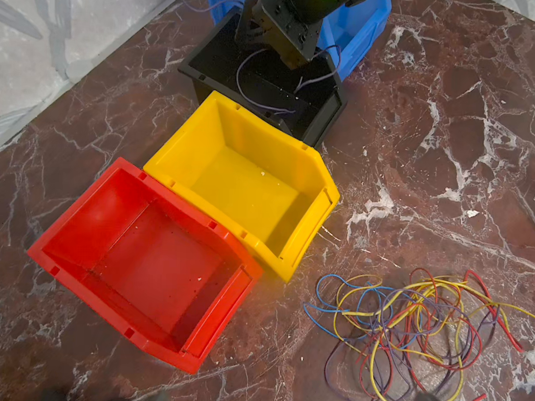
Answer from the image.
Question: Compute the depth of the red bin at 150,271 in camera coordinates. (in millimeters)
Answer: 347 millimeters

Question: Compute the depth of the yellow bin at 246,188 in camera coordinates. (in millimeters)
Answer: 388 millimeters

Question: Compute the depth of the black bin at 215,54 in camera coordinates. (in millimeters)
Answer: 384 millimeters

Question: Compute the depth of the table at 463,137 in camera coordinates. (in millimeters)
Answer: 435 millimeters

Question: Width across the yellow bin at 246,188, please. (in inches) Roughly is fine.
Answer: 5 inches

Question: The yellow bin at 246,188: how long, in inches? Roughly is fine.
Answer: 7 inches

